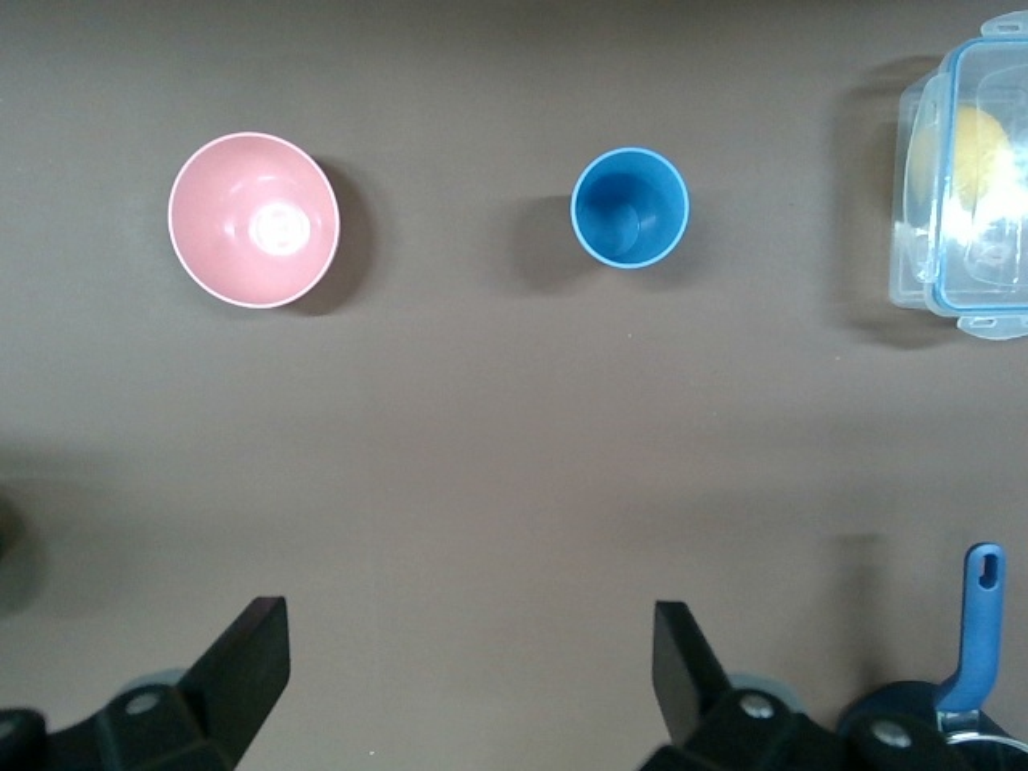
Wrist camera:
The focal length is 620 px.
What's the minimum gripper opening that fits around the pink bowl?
About 13.3 centimeters.
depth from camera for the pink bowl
About 52.6 centimeters.
